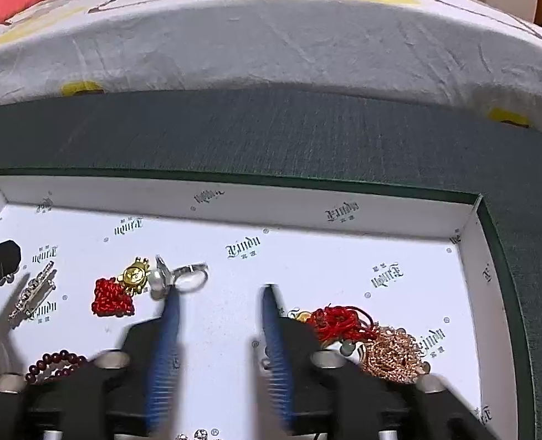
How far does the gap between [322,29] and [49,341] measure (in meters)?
0.373

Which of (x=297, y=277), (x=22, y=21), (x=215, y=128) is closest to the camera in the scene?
(x=297, y=277)

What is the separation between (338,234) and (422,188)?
0.172 feet

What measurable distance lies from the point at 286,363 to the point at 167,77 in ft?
1.280

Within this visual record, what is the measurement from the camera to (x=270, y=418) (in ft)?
0.406

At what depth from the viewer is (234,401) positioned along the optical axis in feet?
0.422

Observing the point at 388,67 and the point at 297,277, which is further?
the point at 388,67

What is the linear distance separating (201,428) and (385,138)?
10.27 inches

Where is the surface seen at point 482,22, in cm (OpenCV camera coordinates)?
(26.9, -23.1, 30.3)

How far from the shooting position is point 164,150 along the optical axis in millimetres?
278

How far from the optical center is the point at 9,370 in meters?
0.122

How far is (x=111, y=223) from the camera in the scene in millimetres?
195

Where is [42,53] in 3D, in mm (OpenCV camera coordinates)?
(-337, -256, 387)

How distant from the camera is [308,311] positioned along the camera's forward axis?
158 millimetres

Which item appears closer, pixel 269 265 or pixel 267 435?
pixel 267 435

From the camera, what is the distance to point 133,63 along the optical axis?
0.378 meters

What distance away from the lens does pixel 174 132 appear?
0.299 m

